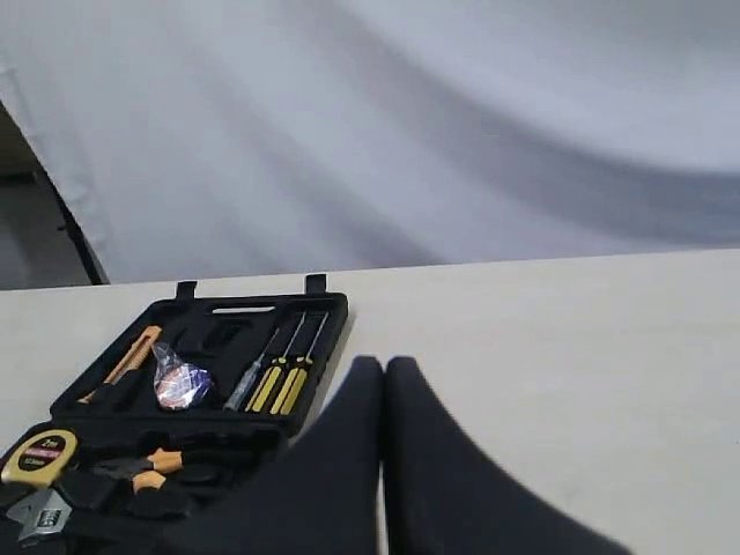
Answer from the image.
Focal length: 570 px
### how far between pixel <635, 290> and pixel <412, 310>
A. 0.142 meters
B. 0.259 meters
B

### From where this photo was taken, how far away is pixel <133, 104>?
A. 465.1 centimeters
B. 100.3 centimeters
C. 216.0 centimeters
B

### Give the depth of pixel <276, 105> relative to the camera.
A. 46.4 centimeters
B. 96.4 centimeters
B

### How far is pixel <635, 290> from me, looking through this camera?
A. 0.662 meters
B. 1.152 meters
A

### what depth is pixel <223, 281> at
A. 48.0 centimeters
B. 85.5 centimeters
B

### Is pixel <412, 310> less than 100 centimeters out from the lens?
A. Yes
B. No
A

